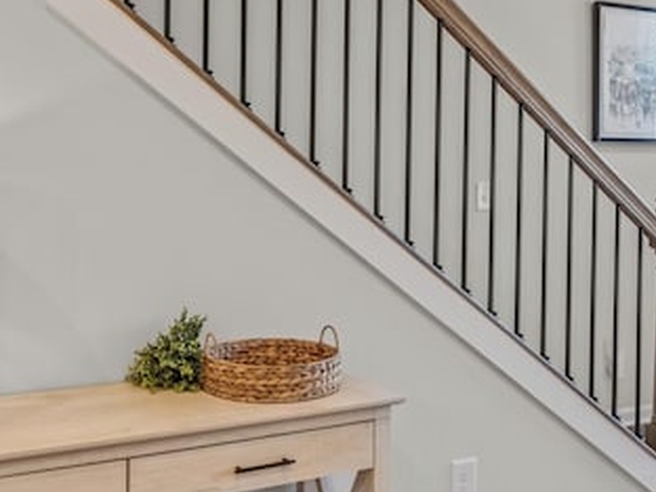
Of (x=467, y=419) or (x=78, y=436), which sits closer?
(x=78, y=436)

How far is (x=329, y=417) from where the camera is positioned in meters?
1.91

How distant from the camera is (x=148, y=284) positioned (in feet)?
6.81

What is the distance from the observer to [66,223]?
6.47 ft

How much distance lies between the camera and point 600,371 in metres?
4.20

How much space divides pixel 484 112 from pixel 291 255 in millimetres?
1870

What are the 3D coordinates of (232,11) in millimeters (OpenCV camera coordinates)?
(-350, -858, 3150)

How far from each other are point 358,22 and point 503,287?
1349mm

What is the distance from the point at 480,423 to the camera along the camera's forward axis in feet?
8.43

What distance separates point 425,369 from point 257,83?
1.33 meters

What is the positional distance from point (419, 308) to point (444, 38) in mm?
1640

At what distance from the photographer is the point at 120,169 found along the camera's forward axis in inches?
79.5

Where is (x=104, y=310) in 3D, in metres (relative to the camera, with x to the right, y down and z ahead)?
(-0.52, 0.15, 2.03)

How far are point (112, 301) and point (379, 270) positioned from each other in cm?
72

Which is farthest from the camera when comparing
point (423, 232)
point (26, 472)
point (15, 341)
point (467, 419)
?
point (423, 232)

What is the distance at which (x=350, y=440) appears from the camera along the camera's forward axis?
1950 millimetres

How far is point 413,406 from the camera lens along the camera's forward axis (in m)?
2.46

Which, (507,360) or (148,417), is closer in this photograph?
(148,417)

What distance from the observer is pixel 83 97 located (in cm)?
196

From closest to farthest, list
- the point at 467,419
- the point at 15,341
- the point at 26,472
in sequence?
the point at 26,472
the point at 15,341
the point at 467,419

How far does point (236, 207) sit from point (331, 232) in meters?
0.27

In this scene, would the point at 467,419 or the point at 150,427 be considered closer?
the point at 150,427

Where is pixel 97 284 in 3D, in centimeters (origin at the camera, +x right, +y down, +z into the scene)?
(-53, 9, 202)
